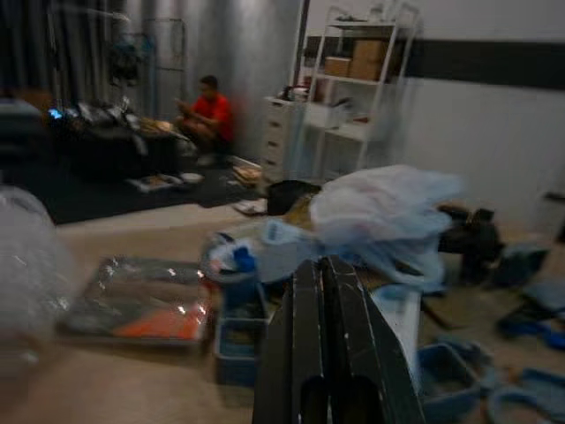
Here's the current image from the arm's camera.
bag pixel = 388,208
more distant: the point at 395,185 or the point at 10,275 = The point at 395,185.
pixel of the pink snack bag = Can't see any pink snack bag.
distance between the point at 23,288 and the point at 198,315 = 149 millimeters.
